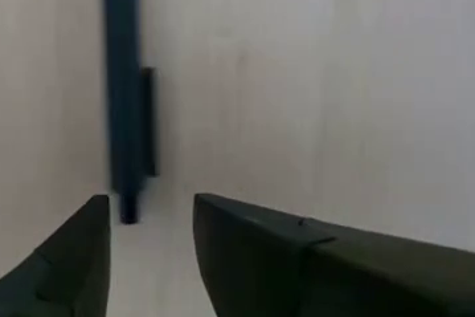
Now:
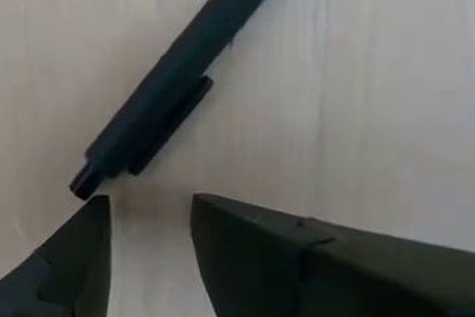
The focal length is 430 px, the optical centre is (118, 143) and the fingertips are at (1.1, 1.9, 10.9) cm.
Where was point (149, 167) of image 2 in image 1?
[163, 165]
